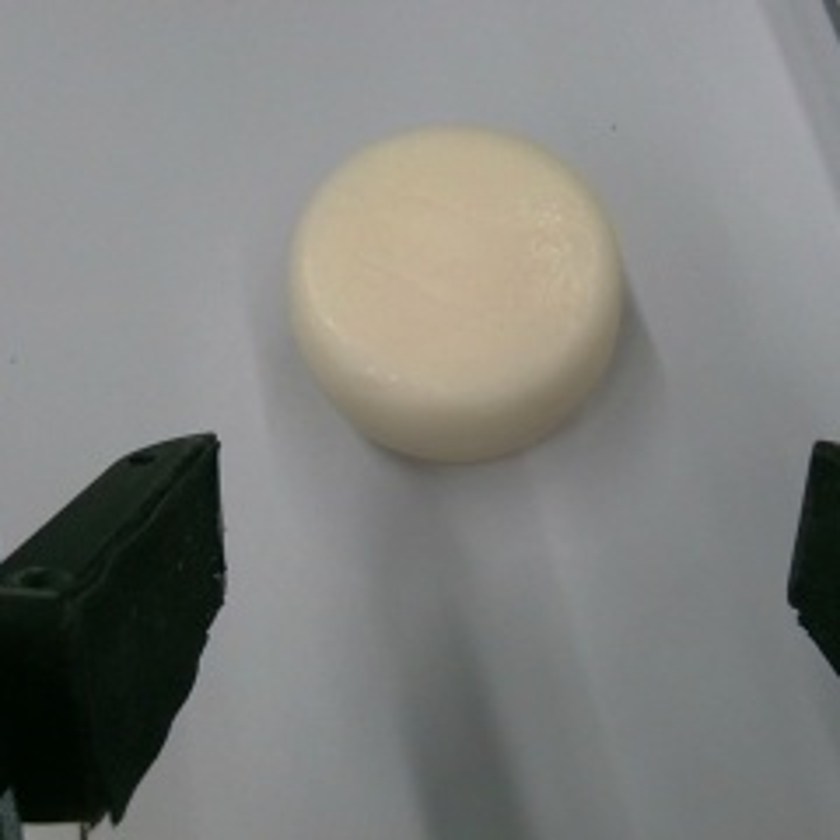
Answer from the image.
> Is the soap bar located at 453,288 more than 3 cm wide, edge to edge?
Yes
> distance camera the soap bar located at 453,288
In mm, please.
It's 137 mm away.
